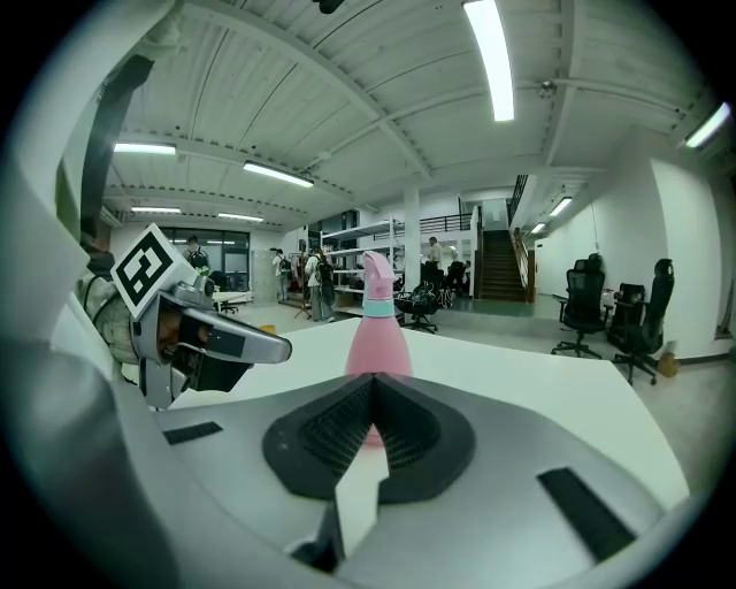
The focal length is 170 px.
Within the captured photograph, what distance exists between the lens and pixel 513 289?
3.778 metres

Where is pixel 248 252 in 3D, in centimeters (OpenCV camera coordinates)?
(-378.1, -113.6, 459.0)

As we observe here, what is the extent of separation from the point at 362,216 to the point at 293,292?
3.180 meters

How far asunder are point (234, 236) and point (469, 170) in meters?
6.108

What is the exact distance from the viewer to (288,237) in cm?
511.3

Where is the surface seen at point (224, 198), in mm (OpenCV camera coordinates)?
(-3408, -2104, 3002)

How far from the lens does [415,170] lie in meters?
2.804

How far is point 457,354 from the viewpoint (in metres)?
0.361

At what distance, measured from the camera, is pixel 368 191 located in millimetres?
3522

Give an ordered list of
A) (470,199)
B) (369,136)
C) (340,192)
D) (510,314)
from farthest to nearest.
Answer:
(470,199), (340,192), (510,314), (369,136)

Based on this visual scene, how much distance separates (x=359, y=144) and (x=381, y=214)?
8.478ft

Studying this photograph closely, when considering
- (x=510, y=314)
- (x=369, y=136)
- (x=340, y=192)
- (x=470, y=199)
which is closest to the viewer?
(x=369, y=136)

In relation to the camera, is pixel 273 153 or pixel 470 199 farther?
pixel 470 199

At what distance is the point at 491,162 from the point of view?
2.181m

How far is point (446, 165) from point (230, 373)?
11.810ft

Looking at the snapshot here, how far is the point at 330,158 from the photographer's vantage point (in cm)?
238.4

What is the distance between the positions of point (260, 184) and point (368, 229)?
2.414 metres

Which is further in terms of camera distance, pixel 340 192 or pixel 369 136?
pixel 340 192

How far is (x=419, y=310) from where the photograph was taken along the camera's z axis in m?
2.481

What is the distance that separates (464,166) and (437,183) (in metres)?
0.565

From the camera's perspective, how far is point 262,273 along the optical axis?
187.73 inches

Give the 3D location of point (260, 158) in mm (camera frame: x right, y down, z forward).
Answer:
(-1771, -2075, 2061)

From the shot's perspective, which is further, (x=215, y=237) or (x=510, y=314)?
(x=215, y=237)
